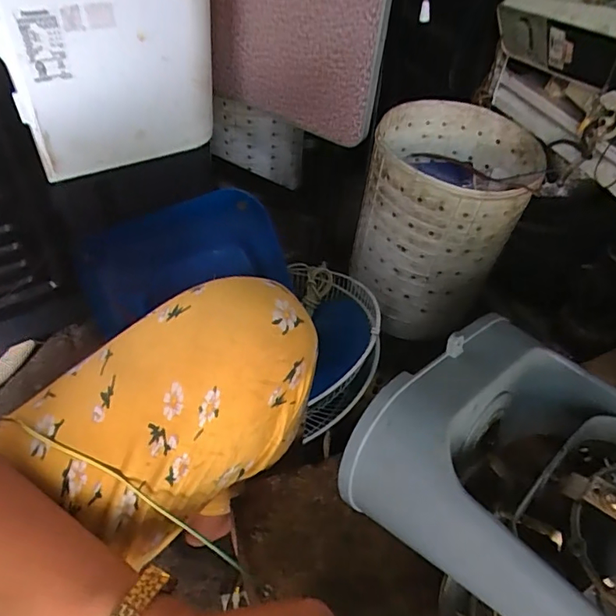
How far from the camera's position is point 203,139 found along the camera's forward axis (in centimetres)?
70.4

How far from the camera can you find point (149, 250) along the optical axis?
0.702 meters

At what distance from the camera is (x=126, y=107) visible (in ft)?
1.988

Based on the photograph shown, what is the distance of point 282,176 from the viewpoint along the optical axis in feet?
3.612

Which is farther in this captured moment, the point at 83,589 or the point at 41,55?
the point at 41,55

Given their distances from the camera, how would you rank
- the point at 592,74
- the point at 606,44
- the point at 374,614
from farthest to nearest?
the point at 592,74, the point at 606,44, the point at 374,614

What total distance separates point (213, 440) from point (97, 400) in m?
0.081

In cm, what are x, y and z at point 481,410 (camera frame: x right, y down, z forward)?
(12.1, 7.2, 33.7)

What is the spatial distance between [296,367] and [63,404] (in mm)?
160

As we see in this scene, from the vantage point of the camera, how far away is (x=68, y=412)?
1.055ft

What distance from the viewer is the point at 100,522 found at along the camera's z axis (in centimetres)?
32.6

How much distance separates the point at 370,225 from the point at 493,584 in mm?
608

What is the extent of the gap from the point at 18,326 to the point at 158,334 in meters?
0.573

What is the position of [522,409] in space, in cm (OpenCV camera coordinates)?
(18.2, 8.7, 41.1)

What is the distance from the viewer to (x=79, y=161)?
623 mm

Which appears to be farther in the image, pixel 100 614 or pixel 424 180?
pixel 424 180

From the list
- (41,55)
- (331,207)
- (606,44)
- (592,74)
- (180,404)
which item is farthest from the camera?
(331,207)

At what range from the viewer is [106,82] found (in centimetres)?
57.7

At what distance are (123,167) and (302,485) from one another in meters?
0.485

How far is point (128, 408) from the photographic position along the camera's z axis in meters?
0.311

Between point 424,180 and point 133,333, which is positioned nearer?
point 133,333

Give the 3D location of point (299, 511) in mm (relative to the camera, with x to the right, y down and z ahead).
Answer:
(-7, 167, 396)

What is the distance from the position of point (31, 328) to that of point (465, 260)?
0.712 metres
